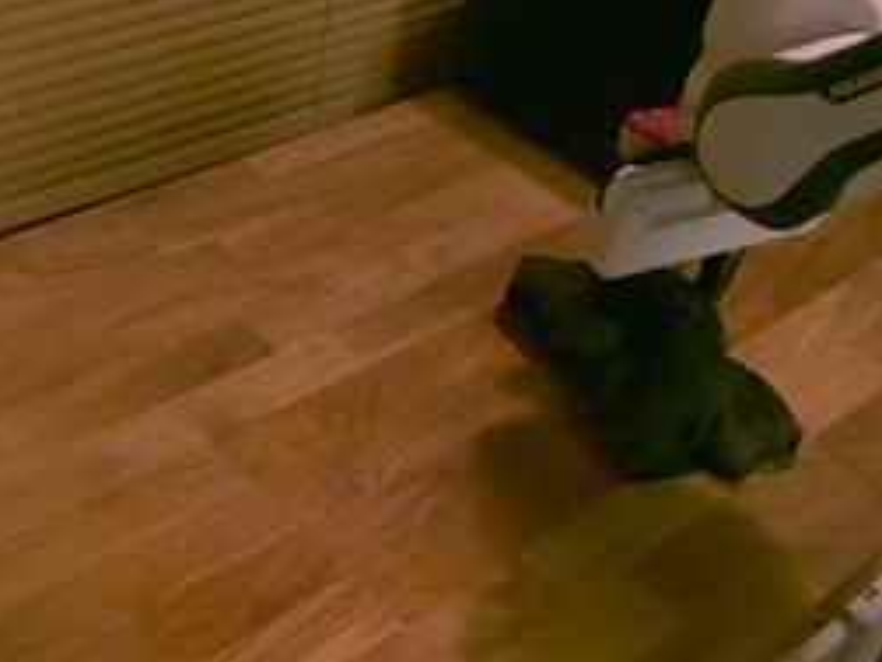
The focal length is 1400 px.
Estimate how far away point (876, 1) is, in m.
0.806
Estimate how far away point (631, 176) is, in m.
0.912
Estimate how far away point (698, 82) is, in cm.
90.0
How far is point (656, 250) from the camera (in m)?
0.949
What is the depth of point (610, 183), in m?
0.910
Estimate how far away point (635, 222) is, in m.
0.920
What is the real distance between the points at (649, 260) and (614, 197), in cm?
6.3
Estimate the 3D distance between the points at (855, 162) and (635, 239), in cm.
22.3
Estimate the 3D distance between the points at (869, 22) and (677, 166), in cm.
16.0
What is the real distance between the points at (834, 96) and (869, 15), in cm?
11.5
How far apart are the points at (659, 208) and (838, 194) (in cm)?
18.5
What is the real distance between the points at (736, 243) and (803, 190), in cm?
23.8
